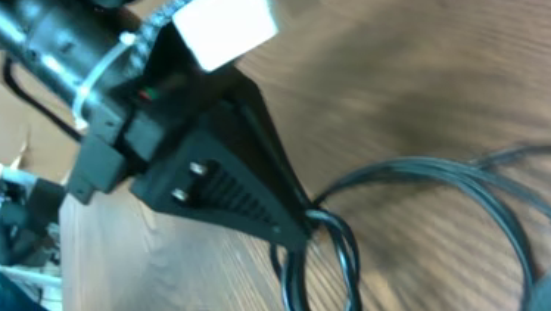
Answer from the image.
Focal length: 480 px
the white block at (245,0) depth: 16.6 centimetres
depth of the surface at (298,159): 36.5 centimetres
estimated 3D distance, the surface at (168,239) to the white block at (245,0): 36.8 centimetres
further back: the surface at (495,46) or the surface at (379,109): The surface at (379,109)
the surface at (192,192) depth value: 22.8 centimetres
far object the surface at (168,239) vs the surface at (469,251): The surface at (168,239)
